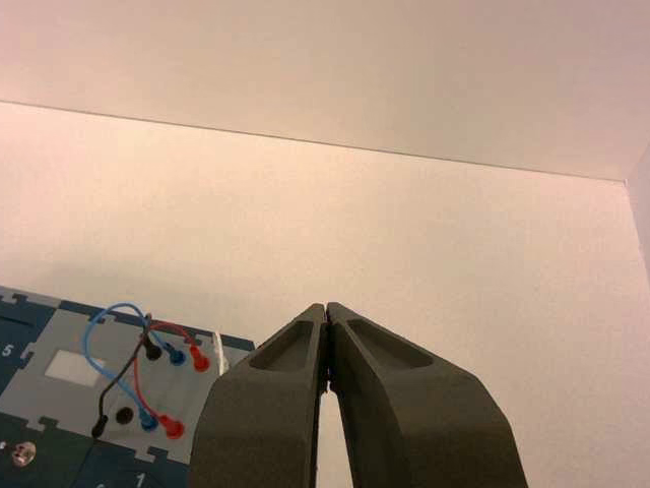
how far away is the point at (123, 72) from the camera in this shot Looks like 0.673 metres.
Guess how far the point at (229, 357) is from the lens. The depth is 0.383 metres.
distance camera the point at (441, 303) It's roughly 0.513 metres from the lens.
Which is the more faraway one, the point at (98, 172) or the point at (285, 277)? That would be the point at (98, 172).
What is the direct line distance between the point at (229, 357) and the point at (98, 172)? About 0.440 metres apart.
Estimate depth: the point at (621, 222). 0.597 metres.
How far is the point at (406, 461) from where the picture was taken? It's about 0.070 metres away.
